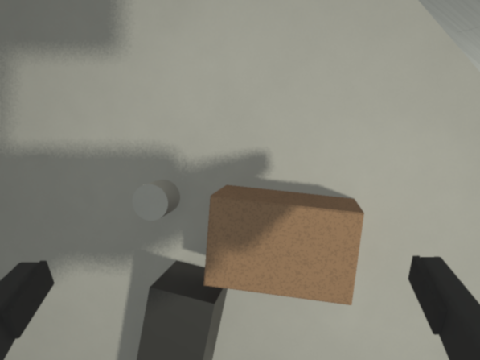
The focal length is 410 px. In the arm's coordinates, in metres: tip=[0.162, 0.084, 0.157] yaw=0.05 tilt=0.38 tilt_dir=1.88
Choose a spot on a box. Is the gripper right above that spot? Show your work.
Box: pixel (283, 243)
Spot straight below the gripper: (259, 215)
Error right in the image ≈ 0.009 m
Error up in the image ≈ -0.012 m
Image right, in the arm's axes = (cos(yaw), sin(yaw)) = (cos(0.05), sin(0.05)) = (0.999, 0.050)
Image up, in the arm's axes = (-sin(yaw), cos(yaw)) = (-0.050, 0.999)
Move = error right · image right + error up · image up = 0.009 · (0.999, 0.050) + (-0.012) · (-0.050, 0.999) = (0.010, -0.012) m
New position = tip + move = (0.162, 0.084) + (0.010, -0.012) = (0.172, 0.072) m
Distance to move = √(0.010² + (-0.012)²) = 0.016 m
Lined up (within 0.02 m)? 0.016 < 0.02, so yes
